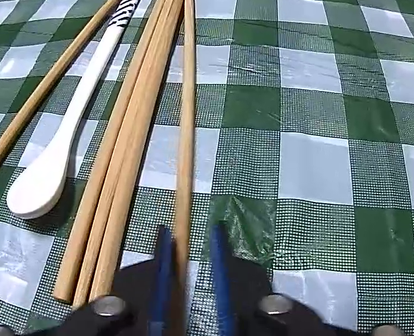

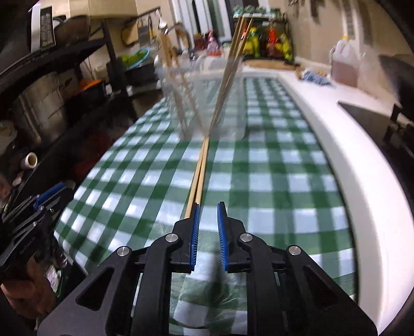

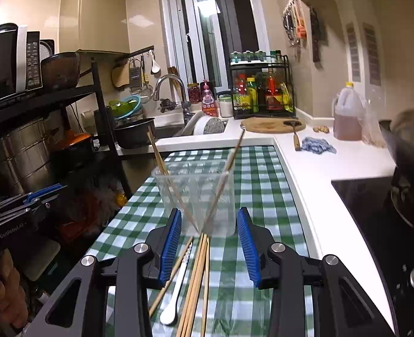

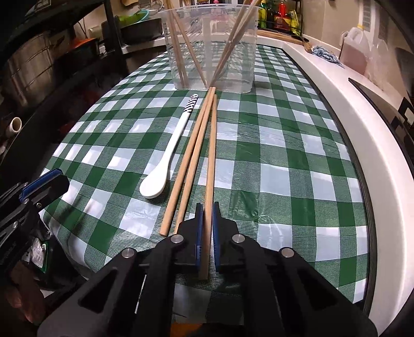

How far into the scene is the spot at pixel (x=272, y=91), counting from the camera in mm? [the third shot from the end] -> 495
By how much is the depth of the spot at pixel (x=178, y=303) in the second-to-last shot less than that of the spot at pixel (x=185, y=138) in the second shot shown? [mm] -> 81
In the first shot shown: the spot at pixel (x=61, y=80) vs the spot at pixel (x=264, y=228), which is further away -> spot at pixel (x=61, y=80)
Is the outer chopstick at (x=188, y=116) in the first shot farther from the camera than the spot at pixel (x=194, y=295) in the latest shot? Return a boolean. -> true
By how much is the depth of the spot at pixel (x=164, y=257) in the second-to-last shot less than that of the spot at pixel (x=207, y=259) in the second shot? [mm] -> 75
